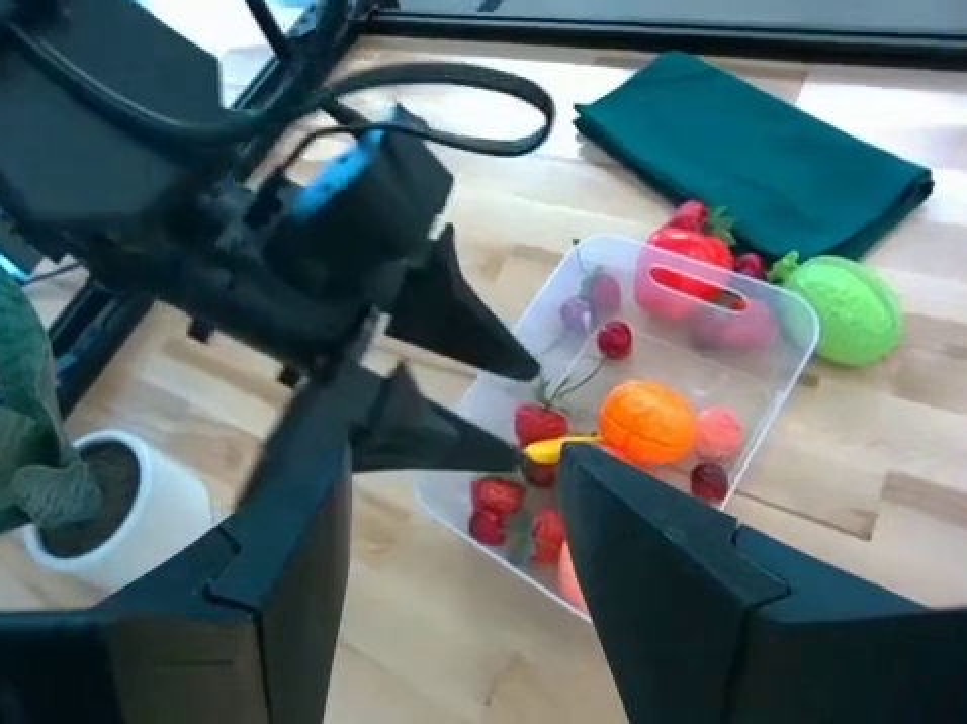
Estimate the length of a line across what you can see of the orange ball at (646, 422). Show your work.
Actual span ≈ 5.0 cm
Edge pixels: (599, 422), (694, 422)
Span in the image = 694 − 599 = 95 px
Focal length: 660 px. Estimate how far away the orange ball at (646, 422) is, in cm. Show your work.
Depth = focal length × actual span / span in the image = 660 × 5.0 / 95 = 34.7 cm
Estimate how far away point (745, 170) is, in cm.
46.9
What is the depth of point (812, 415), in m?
0.378
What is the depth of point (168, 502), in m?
0.427
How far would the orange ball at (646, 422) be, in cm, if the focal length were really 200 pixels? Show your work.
Depth = focal length × actual span / span in the image = 200 × 5.0 / 95 = 10.5 cm
